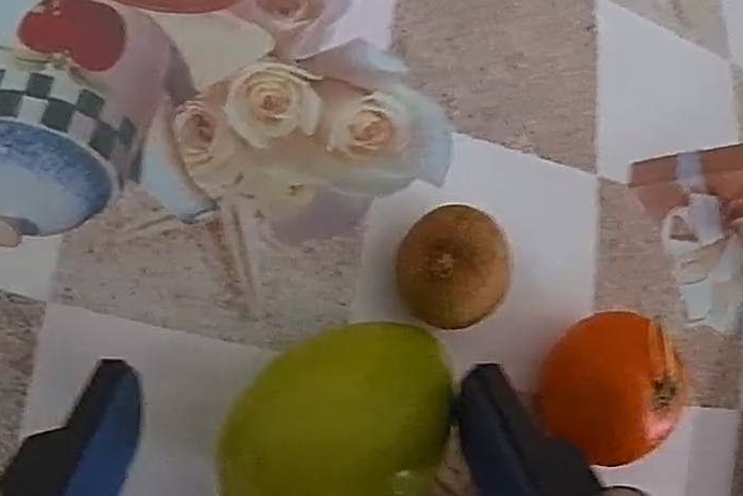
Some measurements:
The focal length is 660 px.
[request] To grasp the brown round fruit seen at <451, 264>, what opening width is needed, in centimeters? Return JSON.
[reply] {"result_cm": 2.4}
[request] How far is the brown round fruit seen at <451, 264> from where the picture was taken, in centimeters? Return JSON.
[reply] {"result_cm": 13.2}
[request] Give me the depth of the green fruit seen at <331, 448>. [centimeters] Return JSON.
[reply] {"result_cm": 10.5}
